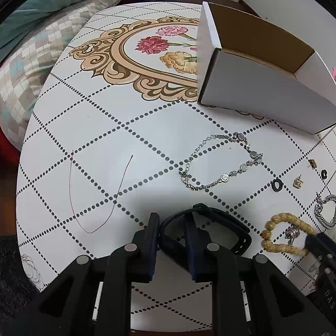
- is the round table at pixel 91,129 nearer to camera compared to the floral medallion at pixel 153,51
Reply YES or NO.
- YES
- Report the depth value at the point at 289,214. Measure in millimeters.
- Estimated at 129 millimeters.
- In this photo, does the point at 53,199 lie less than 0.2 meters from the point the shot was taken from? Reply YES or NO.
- YES
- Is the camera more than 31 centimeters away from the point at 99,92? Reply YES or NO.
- NO
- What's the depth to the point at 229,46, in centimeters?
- 16.7 centimeters or so.
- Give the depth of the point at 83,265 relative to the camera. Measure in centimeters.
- About 5.9 centimeters from the camera.
